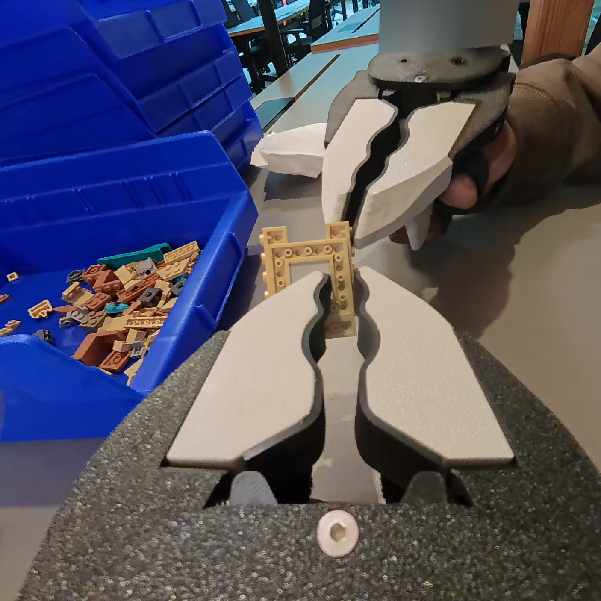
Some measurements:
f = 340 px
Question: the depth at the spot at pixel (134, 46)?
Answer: 0.282 metres

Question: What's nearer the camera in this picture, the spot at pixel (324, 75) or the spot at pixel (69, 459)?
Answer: the spot at pixel (69, 459)

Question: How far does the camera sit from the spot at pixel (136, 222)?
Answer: 0.341 metres

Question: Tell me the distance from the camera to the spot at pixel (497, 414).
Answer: 0.067 metres

